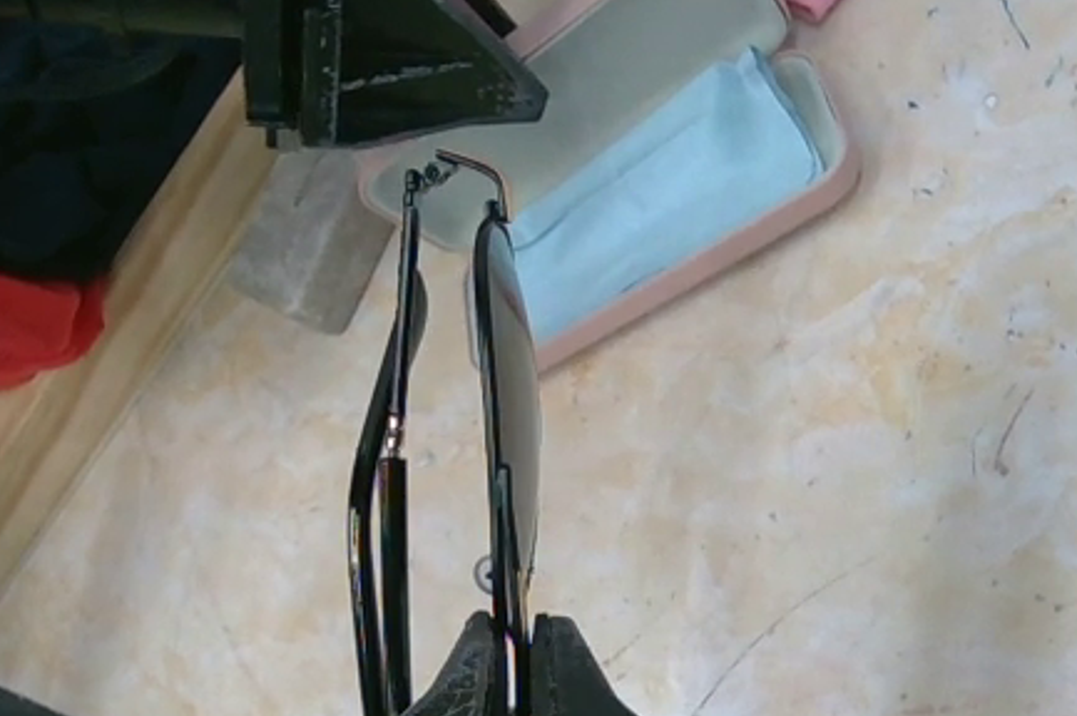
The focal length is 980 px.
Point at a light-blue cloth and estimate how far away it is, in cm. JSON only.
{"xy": [720, 155], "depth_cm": 35.3}
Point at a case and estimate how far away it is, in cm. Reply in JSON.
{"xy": [682, 3], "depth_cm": 31.4}
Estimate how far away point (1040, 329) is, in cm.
29.3
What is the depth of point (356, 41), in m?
0.296
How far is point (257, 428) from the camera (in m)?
0.499
